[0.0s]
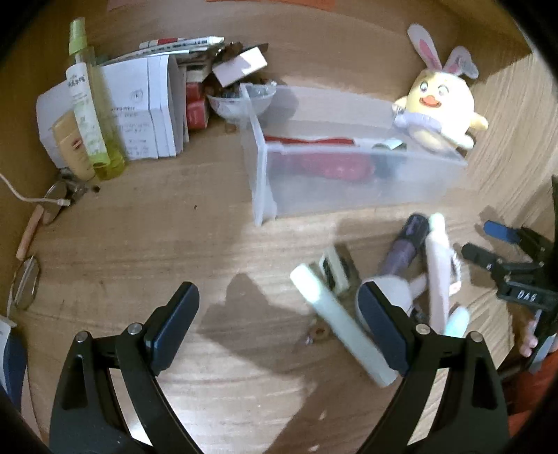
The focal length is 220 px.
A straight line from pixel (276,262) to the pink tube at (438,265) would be 141 mm long.
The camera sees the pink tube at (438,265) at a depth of 146 mm.
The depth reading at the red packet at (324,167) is 152 mm.
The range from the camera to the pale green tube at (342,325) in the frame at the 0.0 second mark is 123 mm.
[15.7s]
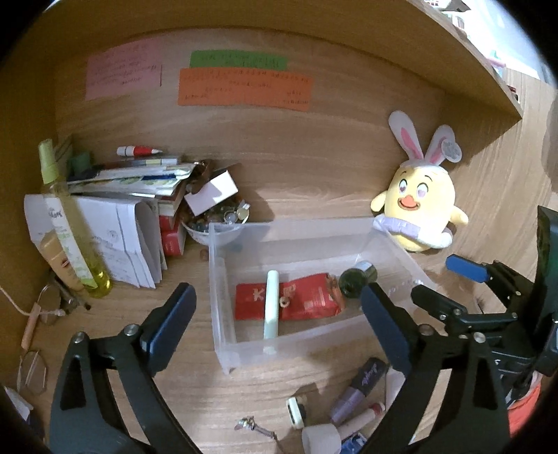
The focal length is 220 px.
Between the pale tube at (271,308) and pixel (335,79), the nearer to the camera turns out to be the pale tube at (271,308).
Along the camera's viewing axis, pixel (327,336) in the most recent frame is 181 mm out.
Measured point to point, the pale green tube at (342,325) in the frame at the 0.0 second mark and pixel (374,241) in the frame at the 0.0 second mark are 96 mm apart.
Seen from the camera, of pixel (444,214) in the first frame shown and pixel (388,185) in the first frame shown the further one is pixel (444,214) in the first frame shown.
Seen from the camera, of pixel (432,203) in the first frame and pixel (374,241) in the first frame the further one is pixel (432,203) in the first frame.
